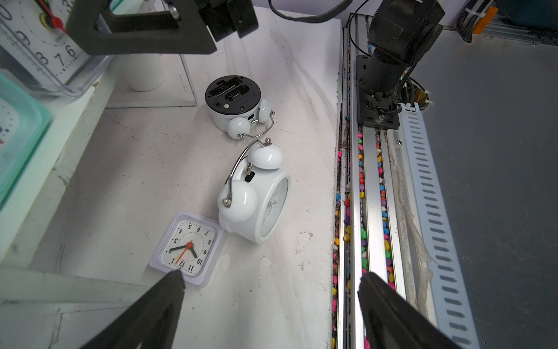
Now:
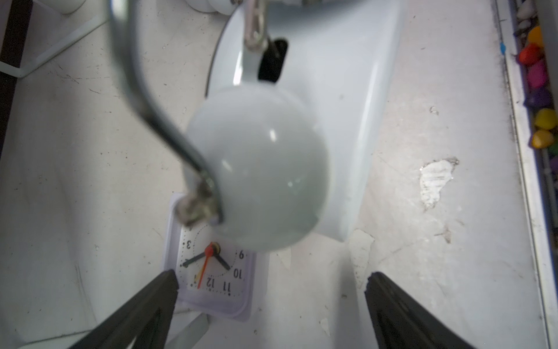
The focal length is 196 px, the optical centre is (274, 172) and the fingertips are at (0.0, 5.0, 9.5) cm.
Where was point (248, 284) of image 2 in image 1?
[204, 268]
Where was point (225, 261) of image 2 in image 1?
[196, 253]
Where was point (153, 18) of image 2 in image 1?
[191, 119]
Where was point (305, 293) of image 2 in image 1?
[230, 286]
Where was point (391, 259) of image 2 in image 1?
[277, 274]
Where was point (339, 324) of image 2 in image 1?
[244, 306]
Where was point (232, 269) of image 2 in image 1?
[197, 259]
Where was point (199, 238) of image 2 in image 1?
[184, 238]
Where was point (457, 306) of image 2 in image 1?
[299, 301]
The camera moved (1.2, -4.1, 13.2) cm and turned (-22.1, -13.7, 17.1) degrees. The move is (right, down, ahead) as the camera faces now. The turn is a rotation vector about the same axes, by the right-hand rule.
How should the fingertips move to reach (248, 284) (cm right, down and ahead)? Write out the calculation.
Match in image 1: (204, 268)
Lens distortion: small
Corrected for the turn = (204, 268) rotated by (22.1, 13.7, -17.1) degrees = (274, 192)
Disparity in y = 192 − 284 = -92 px
Pixels from centre = 192 − 172 = 20 px
Depth = (focal length × move down − pixels from centre × move ahead) / disparity = (196 × (-4.1) − 20 × 13.2) / (-92) = (-803.6 − 264) / (-92) = -1067.6 / (-92) = 11.6 cm
Right of the camera ≈ -1.6 cm
Down from the camera ≈ 6.2 cm
Offset = (right, down, depth) − fingertips = (-1.6, 6.2, 11.6) − (0.0, 5.0, 9.5) = (-1.6, 1.2, 2.1) cm
Is that point where the fingertips would close? no
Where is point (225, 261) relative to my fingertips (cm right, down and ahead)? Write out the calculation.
Match in image 1: (196, 253)
Lens distortion: small
Corrected for the turn = (196, 253) rotated by (22.1, 13.7, -17.1) degrees = (263, 182)
Disparity in y = 182 − 261 = -79 px
Pixels from centre = 182 − 172 = 10 px
Depth = (focal length × move down − pixels from centre × move ahead) / disparity = (196 × (-4.1) − 10 × 13.2) / (-79) = (-803.6 − 132) / (-79) = -935.6 / (-79) = 11.8 cm
Right of the camera ≈ -2.9 cm
Down from the camera ≈ 5.0 cm
Offset = (right, down, depth) − fingertips = (-2.9, 5.0, 11.8) − (0.0, 5.0, 9.5) = (-2.9, 0.0, 2.3) cm
Is that point where the fingertips would close? no
